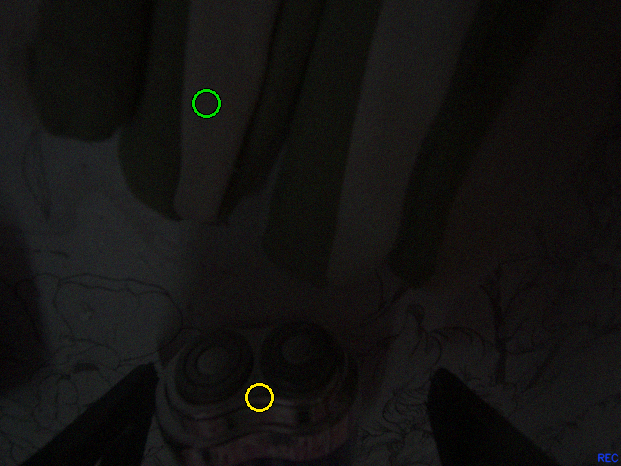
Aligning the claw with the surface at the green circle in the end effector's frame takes 17 millimetres left and 82 millimetres up.
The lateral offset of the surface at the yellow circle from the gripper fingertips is 8 millimetres left.
